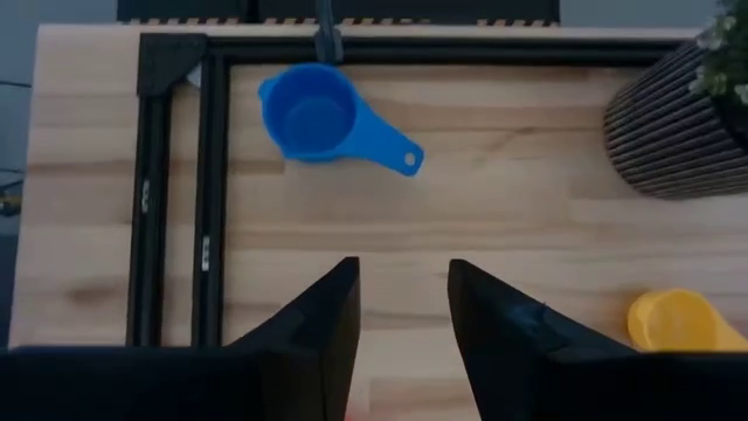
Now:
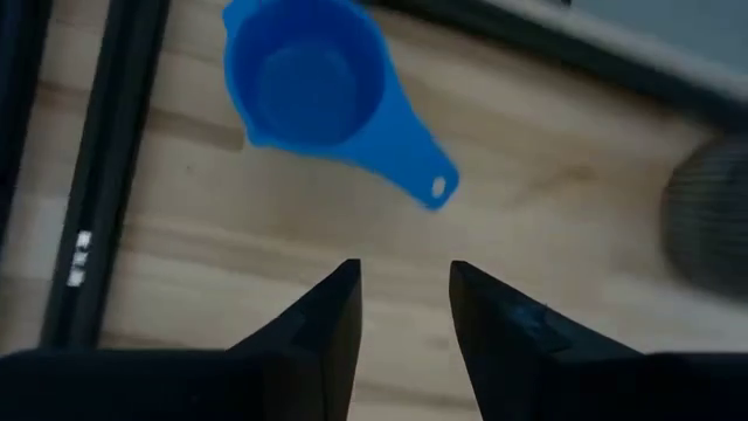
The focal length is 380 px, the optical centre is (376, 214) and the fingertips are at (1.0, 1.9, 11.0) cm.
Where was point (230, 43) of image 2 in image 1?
[265, 108]
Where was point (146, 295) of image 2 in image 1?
[249, 274]
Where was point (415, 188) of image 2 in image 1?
[393, 164]
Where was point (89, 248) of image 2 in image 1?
[210, 247]
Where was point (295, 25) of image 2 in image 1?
[298, 89]
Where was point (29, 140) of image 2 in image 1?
[169, 197]
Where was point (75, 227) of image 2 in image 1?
[200, 235]
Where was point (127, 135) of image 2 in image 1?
[219, 178]
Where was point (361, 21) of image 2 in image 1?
[335, 76]
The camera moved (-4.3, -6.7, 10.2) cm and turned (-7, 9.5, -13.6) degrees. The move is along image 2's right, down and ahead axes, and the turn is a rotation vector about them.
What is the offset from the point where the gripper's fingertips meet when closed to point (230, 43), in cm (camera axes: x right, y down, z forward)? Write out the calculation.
Same point in image 1: (265, 108)
Lens distortion: small
Corrected for the turn = (265, 108) rotated by (7, -9.5, 13.6) degrees = (224, 14)
Shift in y = 14 - 43 = -29 px
Pixels from centre = 14 - 214 = -200 px
Depth = (focal length * move down - pixels from centre * move ahead) / shift = (380 * (-6.7) - (-200) * 10.2) / (-29) = (-2546 - (-2040)) / (-29) = -506 / (-29) = 17.4 cm
Right of the camera = (x - centre x) * depth / focal length = (230 - 376) * 17.4 / 380 = -6.7 cm
Down from the camera = (y - centre y) * depth / focal length = (43 - 214) * 17.4 / 380 = -7.8 cm
From the fingertips = (right, down, depth) - fingertips = (-6.7, -7.8, 17.4) - (1.0, 1.9, 11.0) = (-7.7, -9.7, 6.4) cm
Between the fingers? no
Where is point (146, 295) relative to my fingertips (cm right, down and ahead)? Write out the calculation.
Same point in image 1: (249, 274)
Lens distortion: small
Corrected for the turn = (249, 274) rotated by (7, -9.5, 13.6) degrees = (170, 189)
Shift in y = 189 - 295 = -106 px
Pixels from centre = 189 - 214 = -25 px
Depth = (focal length * move down - pixels from centre * move ahead) / shift = (380 * (-6.7) - (-25) * 10.2) / (-106) = (-2546 - (-255)) / (-106) = -2291 / (-106) = 21.6 cm
Right of the camera: about -13.2 cm
Down from the camera: about 4.7 cm
From the fingertips = (right, down, depth) - fingertips = (-13.2, 4.7, 21.6) - (1.0, 1.9, 11.0) = (-14.2, 2.8, 10.6) cm
Between the fingers? no
